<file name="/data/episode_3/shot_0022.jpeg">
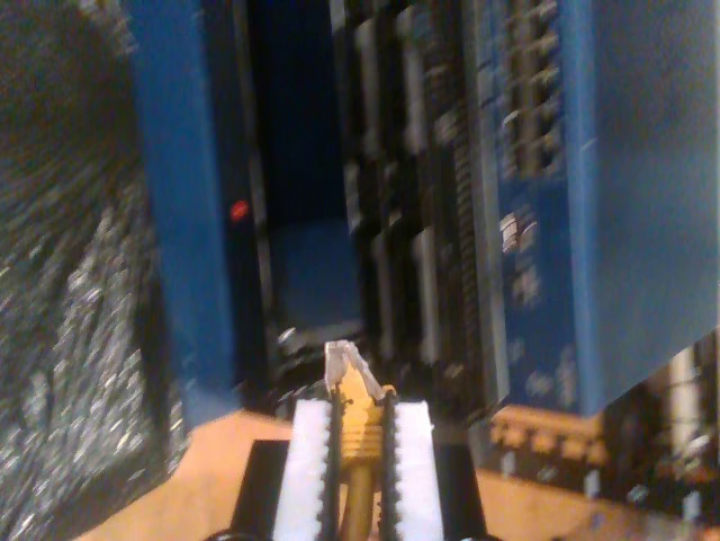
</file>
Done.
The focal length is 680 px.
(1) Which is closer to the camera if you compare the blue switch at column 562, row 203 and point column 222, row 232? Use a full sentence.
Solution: For the blue switch at column 562, row 203 versus point column 222, row 232, closer to the camera is the blue switch at column 562, row 203.
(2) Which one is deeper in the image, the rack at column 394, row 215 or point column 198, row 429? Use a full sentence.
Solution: As for point column 198, row 429 and the rack at column 394, row 215, the farther away is point column 198, row 429.
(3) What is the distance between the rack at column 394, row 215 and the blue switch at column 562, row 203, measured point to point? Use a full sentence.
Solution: As the crow flies, the rack at column 394, row 215 to the blue switch at column 562, row 203 is 9.1 cm.
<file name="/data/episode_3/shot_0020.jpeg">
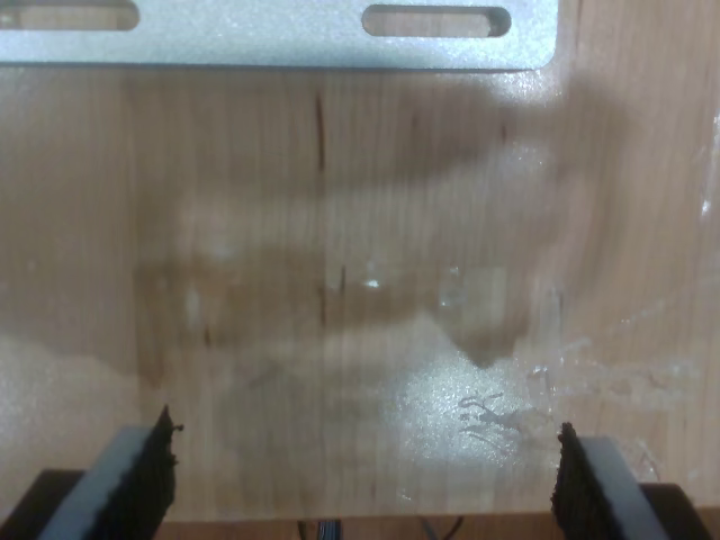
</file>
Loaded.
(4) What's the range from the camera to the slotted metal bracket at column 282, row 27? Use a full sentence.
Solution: The slotted metal bracket at column 282, row 27 is at a depth of 14.0 cm.
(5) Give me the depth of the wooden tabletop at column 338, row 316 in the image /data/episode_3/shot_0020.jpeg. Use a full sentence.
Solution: The camera is separated from the wooden tabletop at column 338, row 316 in the image /data/episode_3/shot_0020.jpeg by 16.2 cm.
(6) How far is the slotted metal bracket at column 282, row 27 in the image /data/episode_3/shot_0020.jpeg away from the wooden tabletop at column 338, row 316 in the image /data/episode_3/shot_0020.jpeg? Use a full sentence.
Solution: In the real scene, the slotted metal bracket at column 282, row 27 in the image /data/episode_3/shot_0020.jpeg and the wooden tabletop at column 338, row 316 in the image /data/episode_3/shot_0020.jpeg are separated by 6.5 cm, point to point.
